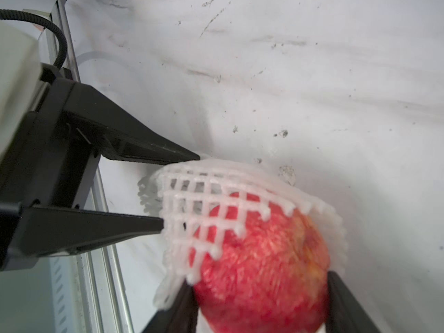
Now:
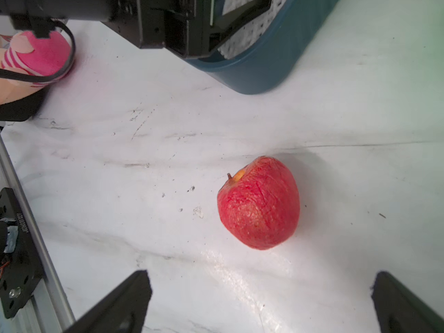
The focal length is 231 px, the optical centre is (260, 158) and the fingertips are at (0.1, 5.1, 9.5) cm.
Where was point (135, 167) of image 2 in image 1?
[200, 77]
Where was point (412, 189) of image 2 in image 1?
out of view
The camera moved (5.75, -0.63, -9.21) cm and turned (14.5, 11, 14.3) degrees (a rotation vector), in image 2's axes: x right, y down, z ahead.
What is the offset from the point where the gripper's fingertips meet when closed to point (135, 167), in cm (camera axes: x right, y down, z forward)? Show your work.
Same point in image 1: (200, 77)
Lens distortion: small
With the camera's turn undone = (200, 77) rotated by (-14.5, -11, -14.3) degrees = (142, 158)
Disparity in y = 158 - 167 = -9 px, too small to triangulate
Depth by eye ≈ 28.0 cm
Right of the camera = (x - centre x) · depth / focal length = (135 - 260) · 28.0 / 231 = -15.2 cm
Down from the camera = (y - centre y) · depth / focal length = (167 - 158) · 28.0 / 231 = 1.1 cm
From the fingertips = (right, down, depth) - fingertips = (-15.2, 1.1, 28.0) - (0.1, 5.1, 9.5) = (-15.3, -4.0, 18.5) cm
Between the fingers? no
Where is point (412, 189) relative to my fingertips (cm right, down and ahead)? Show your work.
Same point in image 1: out of view, so can't triangulate
Depth by eye ≈ 15.9 cm
Right of the camera = (x - centre x) · depth / focal length = (412 - 260) · 15.9 / 231 = 10.5 cm
Down from the camera = (y - centre y) · depth / focal length = (189 - 158) · 15.9 / 231 = 2.1 cm
From the fingertips = (right, down, depth) - fingertips = (10.5, 2.1, 15.9) - (0.1, 5.1, 9.5) = (10.4, -3.0, 6.4) cm
Between the fingers? no
